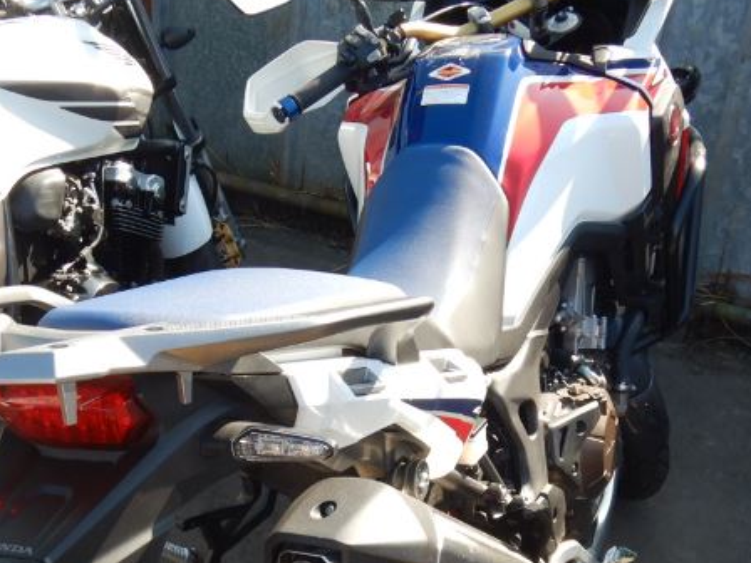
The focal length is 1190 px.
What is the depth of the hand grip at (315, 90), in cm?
178.6
